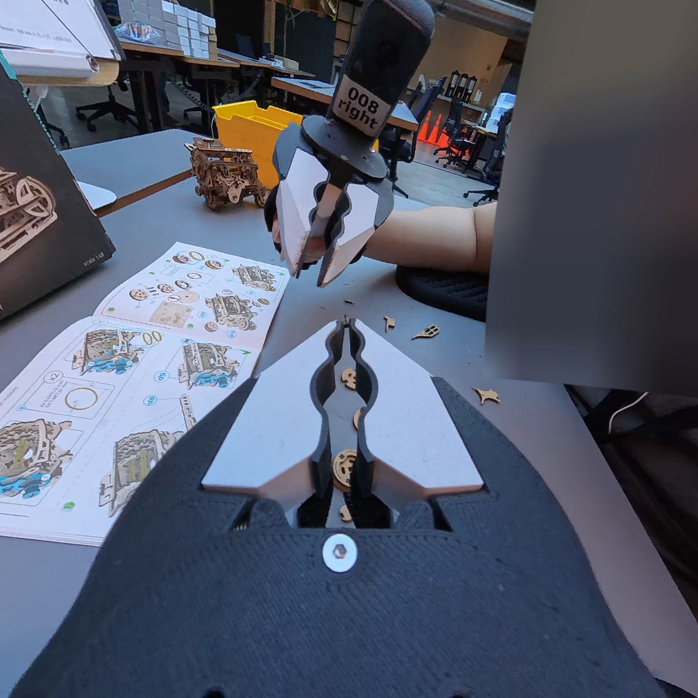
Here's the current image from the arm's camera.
Could you estimate how far the built wooden model at (x=226, y=177) is from the camera?
1) 272 millimeters
2) 1007 millimeters
3) 651 millimeters
4) 421 millimeters
4
If I'm looking through this camera, how far away is the open instruction booklet at (x=151, y=340)?
1) 524 millimeters
2) 239 millimeters
2
Does point (x=404, y=490) lie farther from the camera than point (x=509, y=422)?
1) Yes
2) No
2
